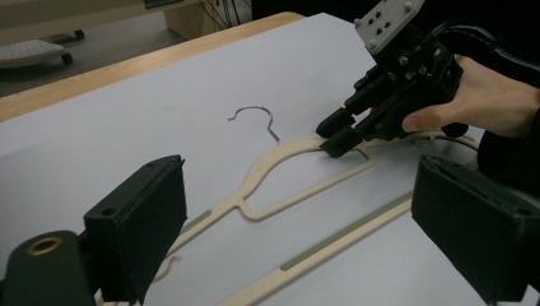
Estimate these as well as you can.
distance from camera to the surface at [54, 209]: 24 centimetres
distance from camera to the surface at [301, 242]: 23 centimetres
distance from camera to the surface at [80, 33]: 179 centimetres
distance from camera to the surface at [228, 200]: 25 centimetres
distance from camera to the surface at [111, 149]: 29 centimetres
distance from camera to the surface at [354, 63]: 45 centimetres
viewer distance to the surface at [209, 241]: 22 centimetres
